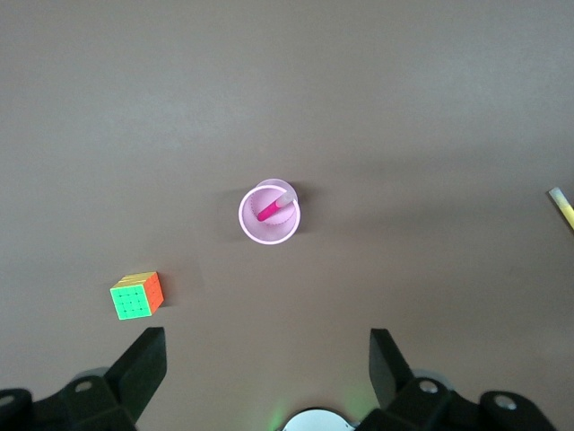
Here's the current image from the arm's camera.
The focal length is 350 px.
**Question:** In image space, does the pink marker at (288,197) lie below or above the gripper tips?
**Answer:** above

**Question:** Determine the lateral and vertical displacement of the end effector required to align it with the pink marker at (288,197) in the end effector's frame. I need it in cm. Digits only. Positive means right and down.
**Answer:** [0.8, -6.4]

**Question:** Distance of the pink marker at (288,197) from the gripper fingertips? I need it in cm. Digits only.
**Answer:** 34.1

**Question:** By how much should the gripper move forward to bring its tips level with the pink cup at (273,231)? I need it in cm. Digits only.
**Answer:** 40.0

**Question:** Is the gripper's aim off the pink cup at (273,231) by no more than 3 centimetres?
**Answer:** yes

